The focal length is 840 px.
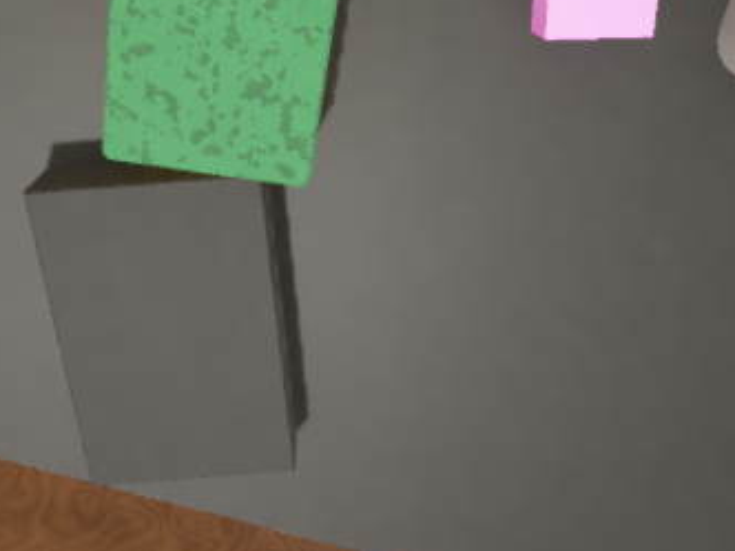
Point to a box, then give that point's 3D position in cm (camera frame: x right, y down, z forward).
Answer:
[167,319], at (-6.7, 1.5, 28.0)

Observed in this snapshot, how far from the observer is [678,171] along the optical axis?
11.67 inches

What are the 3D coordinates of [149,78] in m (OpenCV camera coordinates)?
(-0.061, -0.055, 0.233)

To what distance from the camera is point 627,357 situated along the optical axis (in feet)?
1.069

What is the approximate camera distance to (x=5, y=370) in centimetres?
31.3

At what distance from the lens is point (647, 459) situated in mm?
346

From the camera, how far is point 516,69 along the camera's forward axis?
0.913 feet

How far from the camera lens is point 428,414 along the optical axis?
331mm

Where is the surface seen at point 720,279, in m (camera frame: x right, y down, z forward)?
(0.130, 0.002, 0.315)

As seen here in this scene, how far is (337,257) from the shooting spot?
0.302 meters

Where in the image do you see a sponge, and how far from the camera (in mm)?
(224, 3), 226 mm

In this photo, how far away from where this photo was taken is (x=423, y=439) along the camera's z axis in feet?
1.102
